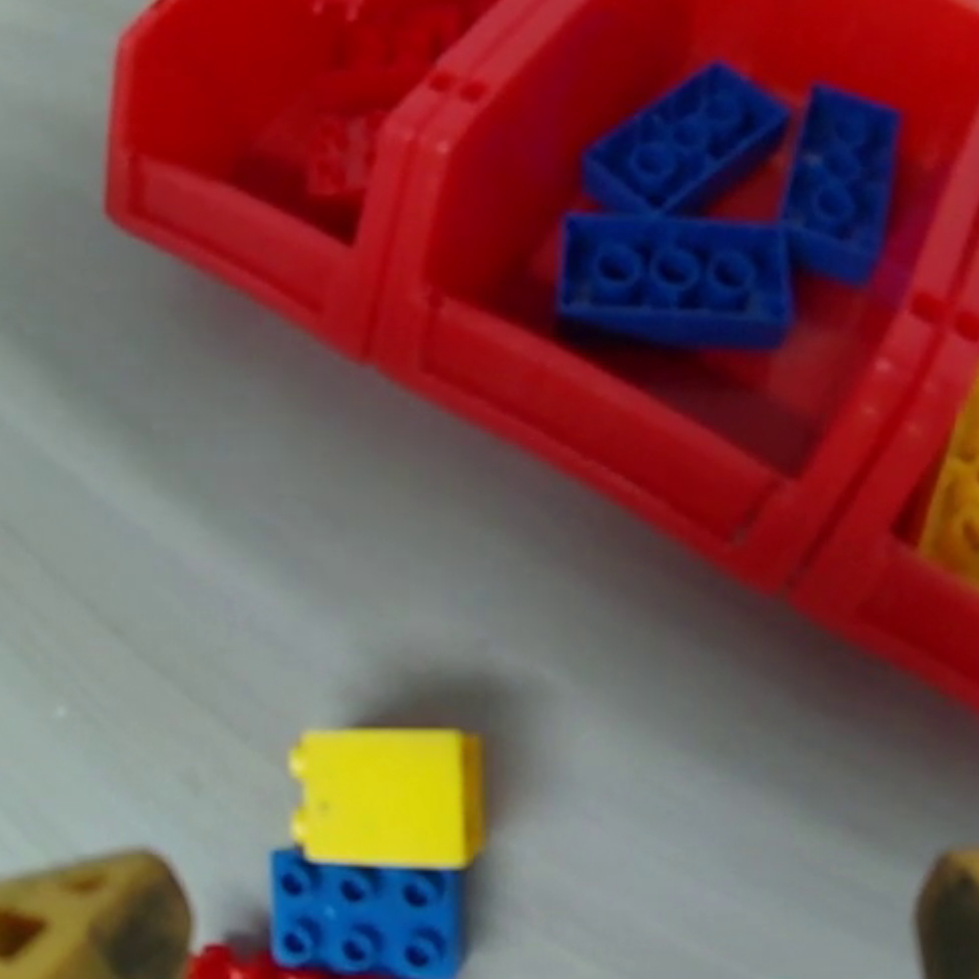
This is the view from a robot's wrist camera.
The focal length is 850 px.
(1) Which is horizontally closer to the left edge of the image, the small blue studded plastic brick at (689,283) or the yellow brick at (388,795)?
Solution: The yellow brick.
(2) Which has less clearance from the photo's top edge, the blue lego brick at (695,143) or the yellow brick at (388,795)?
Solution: The blue lego brick.
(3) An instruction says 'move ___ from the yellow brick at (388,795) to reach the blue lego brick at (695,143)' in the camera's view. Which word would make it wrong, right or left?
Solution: Left.
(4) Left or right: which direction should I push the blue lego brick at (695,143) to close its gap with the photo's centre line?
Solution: Left.
